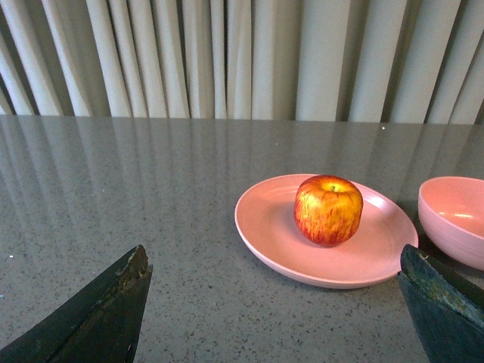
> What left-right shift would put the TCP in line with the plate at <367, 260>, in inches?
right 4.7 in
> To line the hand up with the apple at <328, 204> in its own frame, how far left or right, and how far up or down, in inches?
right 2.9 in / down 3.6 in
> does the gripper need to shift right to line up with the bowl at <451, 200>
yes
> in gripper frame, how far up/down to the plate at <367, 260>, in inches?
down 5.9 in
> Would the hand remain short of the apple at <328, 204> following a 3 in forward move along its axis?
yes
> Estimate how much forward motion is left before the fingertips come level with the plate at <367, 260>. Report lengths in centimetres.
14.9 cm
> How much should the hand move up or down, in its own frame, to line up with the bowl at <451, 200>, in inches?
down 5.0 in
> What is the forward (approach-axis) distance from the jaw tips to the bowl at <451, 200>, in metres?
0.228 m
